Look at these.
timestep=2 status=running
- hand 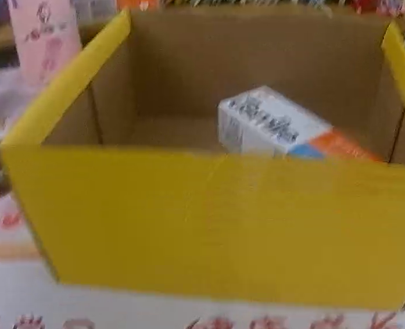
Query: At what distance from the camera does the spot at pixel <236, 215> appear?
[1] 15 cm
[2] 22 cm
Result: 2
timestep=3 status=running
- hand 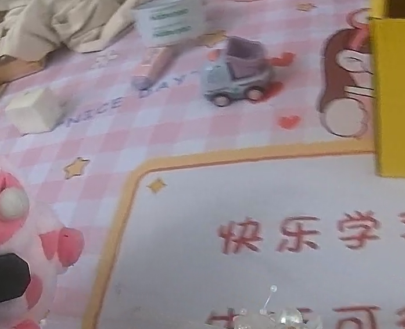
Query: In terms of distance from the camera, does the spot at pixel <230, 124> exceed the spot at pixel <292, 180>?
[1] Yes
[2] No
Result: 1
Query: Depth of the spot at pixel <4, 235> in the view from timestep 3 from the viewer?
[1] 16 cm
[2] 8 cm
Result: 1
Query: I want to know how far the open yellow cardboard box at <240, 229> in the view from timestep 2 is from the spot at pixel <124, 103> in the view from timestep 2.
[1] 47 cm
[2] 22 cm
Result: 2
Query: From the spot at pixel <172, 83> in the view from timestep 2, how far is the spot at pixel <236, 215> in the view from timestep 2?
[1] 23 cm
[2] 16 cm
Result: 1
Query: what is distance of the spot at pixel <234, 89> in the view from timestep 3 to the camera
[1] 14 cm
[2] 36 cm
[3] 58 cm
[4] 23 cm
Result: 2
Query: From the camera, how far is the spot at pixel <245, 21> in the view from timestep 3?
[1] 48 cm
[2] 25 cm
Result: 1
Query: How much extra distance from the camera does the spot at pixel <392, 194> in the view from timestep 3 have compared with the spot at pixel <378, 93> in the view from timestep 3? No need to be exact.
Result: 4 cm
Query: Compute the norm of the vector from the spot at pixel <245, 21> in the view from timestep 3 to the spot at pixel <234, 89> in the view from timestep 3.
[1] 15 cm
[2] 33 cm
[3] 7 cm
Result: 1
